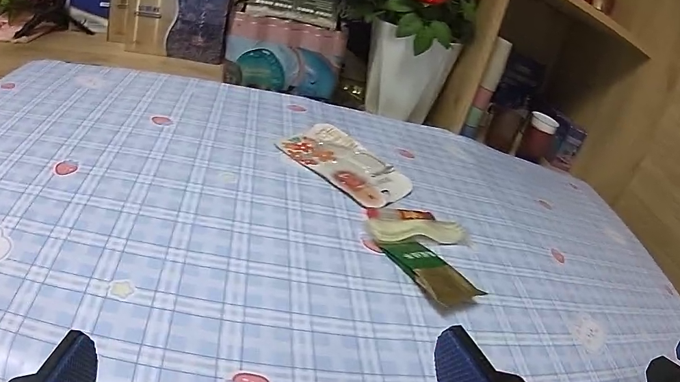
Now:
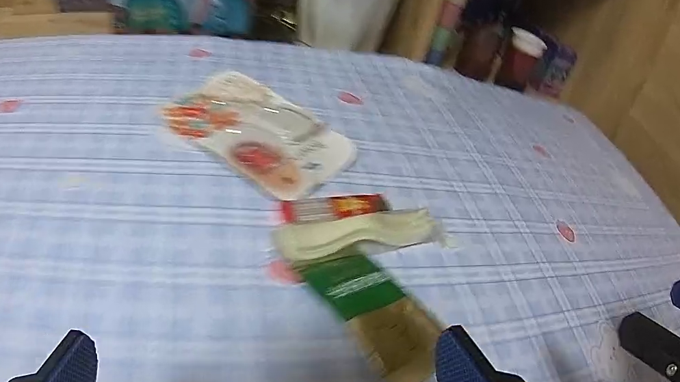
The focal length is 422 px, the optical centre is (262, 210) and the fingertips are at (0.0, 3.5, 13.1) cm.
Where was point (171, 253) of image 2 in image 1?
[301, 226]
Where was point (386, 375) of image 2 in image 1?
[438, 303]
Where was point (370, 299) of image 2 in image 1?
[426, 262]
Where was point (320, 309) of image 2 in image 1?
[396, 266]
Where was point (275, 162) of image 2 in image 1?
[362, 185]
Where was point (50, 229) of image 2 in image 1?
[214, 202]
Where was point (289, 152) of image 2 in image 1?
[370, 181]
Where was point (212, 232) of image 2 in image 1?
[326, 219]
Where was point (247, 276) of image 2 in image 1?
[350, 245]
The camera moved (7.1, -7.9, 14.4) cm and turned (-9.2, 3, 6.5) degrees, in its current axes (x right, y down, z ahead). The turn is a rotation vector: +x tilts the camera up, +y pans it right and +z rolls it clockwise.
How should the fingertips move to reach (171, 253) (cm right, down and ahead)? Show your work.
In image 1: (301, 226)
Lens distortion: small
Corrected for the turn = (301, 226) rotated by (9.2, -3, -6.5) degrees = (277, 155)
Shift in x = 277 - 171 = 106 px
Pixels from centre = 277 - 262 = 15 px
Depth = (focal length × move right - pixels from centre × move ahead) / shift = (422 × 7.1 - 15 × 14.4) / 106 = (2996.2 - 216) / 106 = 2780.2 / 106 = 26.2 cm
Right of the camera ≈ -5.8 cm
Down from the camera ≈ 2.7 cm
From the fingertips = (right, down, depth) - fingertips = (-5.8, 2.7, 26.2) - (0.0, 3.5, 13.1) = (-5.8, -0.8, 13.1) cm
Would the fingertips close on that exact spot? no
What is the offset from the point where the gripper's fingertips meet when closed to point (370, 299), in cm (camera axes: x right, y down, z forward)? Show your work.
In image 1: (426, 262)
Lens distortion: small
Corrected for the turn = (426, 262) rotated by (9.2, -3, -6.5) degrees = (401, 177)
Shift in y = 177 - 299 = -122 px
Pixels from centre = 177 - 210 = -33 px
Depth = (focal length × move down - pixels from centre × move ahead) / shift = (422 × (-7.9) - (-33) × 14.4) / (-122) = (-3333.8 - (-475.2)) / (-122) = -2858.6 / (-122) = 23.4 cm
Right of the camera ≈ 6.2 cm
Down from the camera ≈ 5.1 cm
From the fingertips = (right, down, depth) - fingertips = (6.2, 5.1, 23.4) - (0.0, 3.5, 13.1) = (6.2, 1.6, 10.3) cm
Would the fingertips close on that exact spot? no
